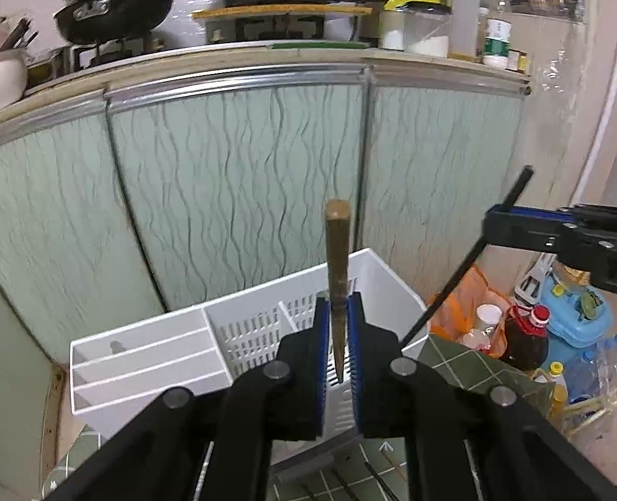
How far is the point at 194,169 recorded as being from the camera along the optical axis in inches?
20.43

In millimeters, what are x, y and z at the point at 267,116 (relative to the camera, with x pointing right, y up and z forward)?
(-71, 222, 499)

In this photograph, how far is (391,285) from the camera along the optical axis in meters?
0.234

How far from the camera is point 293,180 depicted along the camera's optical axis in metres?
0.583

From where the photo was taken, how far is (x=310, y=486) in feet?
0.829

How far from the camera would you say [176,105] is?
445 millimetres

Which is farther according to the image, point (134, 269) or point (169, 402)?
point (134, 269)

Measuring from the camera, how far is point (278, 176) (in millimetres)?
570

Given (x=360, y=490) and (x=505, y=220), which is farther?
(x=360, y=490)

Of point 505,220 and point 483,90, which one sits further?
point 483,90

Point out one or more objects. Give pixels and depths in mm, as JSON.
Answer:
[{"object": "brown wooden chopstick", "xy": [337, 249], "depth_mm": 92}, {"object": "white utensil caddy", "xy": [147, 353], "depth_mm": 172}]

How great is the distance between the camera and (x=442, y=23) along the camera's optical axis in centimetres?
50.8

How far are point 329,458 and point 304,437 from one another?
0.234 meters

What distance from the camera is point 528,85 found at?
567 mm

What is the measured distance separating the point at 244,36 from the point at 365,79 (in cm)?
38.8

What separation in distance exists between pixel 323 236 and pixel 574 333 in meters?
0.696

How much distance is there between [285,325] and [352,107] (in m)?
0.430

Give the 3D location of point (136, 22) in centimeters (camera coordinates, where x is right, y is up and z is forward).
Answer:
(-41.0, 50.7, 51.5)
